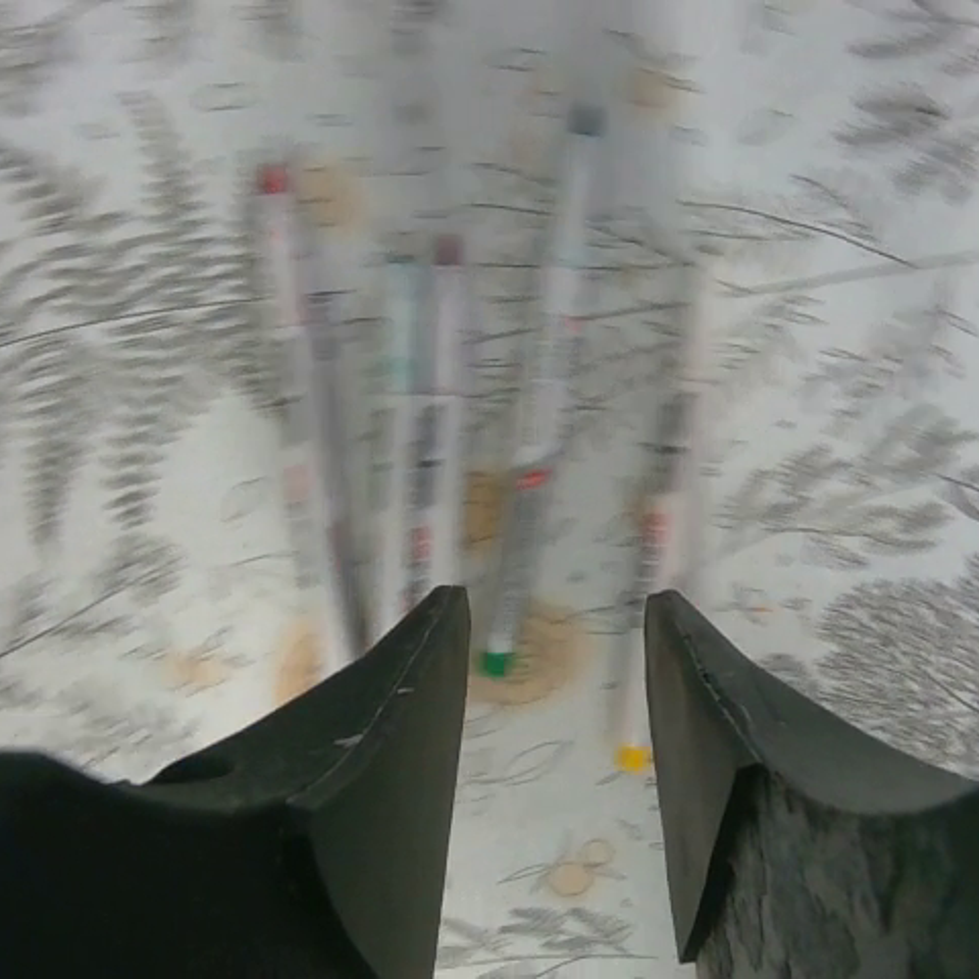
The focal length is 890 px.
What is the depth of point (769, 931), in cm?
6.1
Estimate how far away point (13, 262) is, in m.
0.202
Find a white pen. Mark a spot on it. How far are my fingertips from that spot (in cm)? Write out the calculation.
Where the fingertips would meet: pixel (556, 608), depth ≈ 14.9 cm
White pen: pixel (543, 427), depth ≈ 20.9 cm
Ahead = object depth - fingertip depth = 20.9 - 14.9 = 6.0 cm
Right of the fingertips ≈ -0.3 cm
Down from the fingertips ≈ -3.5 cm
Straight-line distance = sqrt(ahead^2 + right^2 + down^2) = sqrt(6.0^2 + (-0.3)^2 + (-3.5)^2) = 7.0 cm
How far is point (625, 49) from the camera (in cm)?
19.9
